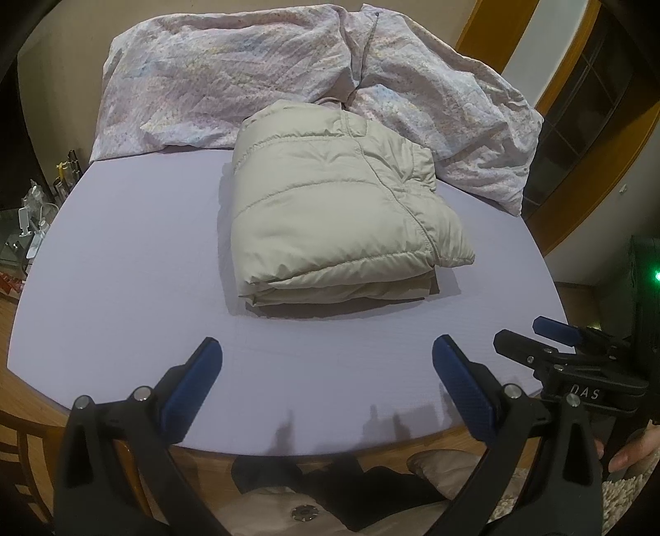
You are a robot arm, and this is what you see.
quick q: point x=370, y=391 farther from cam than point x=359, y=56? no
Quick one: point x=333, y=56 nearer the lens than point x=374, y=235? no
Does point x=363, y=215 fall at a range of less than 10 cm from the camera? no
